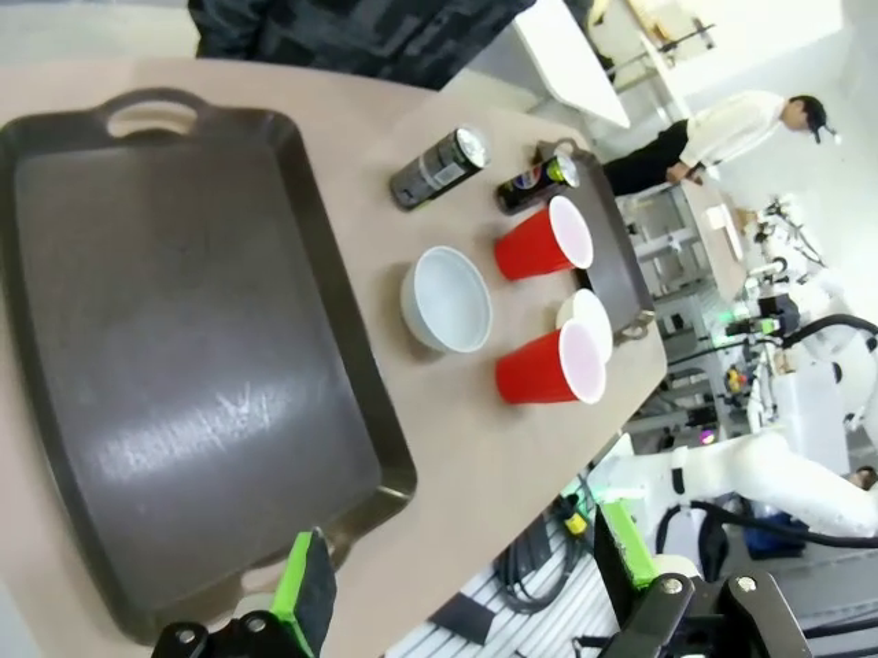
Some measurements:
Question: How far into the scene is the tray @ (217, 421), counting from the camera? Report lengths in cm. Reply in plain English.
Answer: Seen from the camera, the tray @ (217, 421) lies at a depth of 36.5 cm.

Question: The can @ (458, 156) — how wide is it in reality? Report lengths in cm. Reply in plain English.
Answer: The physical width of the can @ (458, 156) comes out to 4.9 cm.

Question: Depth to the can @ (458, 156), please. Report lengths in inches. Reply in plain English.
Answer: The can @ (458, 156) lies at roughly 19.7 in from the camera.

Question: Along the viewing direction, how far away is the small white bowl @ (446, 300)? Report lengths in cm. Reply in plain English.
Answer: In camera coordinates, the small white bowl @ (446, 300) has a depth of 56.3 cm.

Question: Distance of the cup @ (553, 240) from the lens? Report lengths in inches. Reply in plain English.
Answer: The distance between the lens and the cup @ (553, 240) is 22.6 in.

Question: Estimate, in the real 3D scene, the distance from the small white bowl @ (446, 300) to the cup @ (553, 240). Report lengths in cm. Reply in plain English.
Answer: The 3D distance between the small white bowl @ (446, 300) and the cup @ (553, 240) comes to 15.0 cm.

